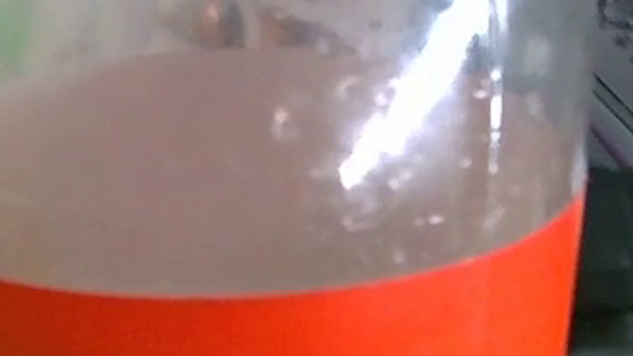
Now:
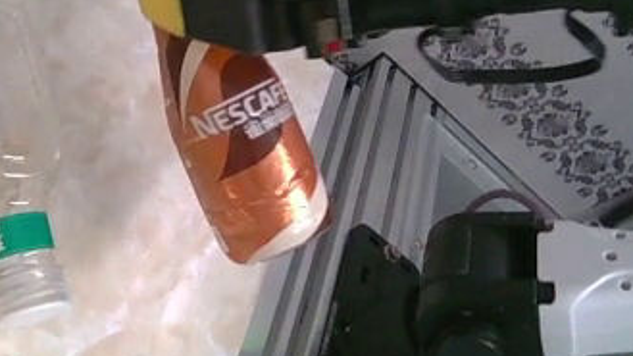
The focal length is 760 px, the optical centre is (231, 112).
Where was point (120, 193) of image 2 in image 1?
hidden
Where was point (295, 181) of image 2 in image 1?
moved
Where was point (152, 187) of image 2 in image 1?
hidden
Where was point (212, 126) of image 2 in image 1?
moved
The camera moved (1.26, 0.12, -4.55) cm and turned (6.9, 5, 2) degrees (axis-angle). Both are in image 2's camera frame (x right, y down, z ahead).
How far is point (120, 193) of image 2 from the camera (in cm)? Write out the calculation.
Match in image 1: hidden, so can't triangulate
Depth ≈ 45.8 cm
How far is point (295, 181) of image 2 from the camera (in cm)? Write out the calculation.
Match in image 1: it moved, so can't triangulate
Depth ≈ 33.1 cm
